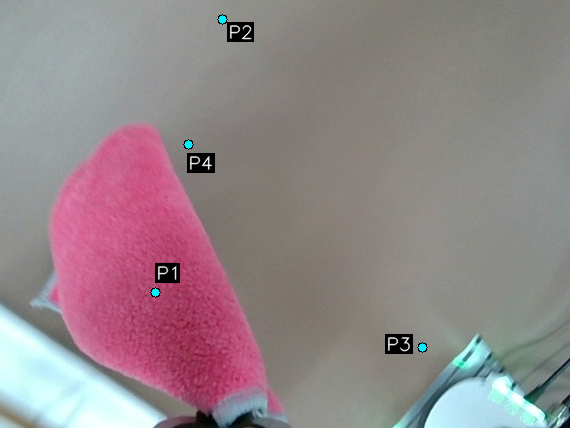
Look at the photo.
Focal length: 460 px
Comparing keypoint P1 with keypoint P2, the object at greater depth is keypoint P2.
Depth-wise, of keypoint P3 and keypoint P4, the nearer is keypoint P4.
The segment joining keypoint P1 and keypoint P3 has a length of 54.7 cm.
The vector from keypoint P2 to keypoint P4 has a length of 12.6 cm.
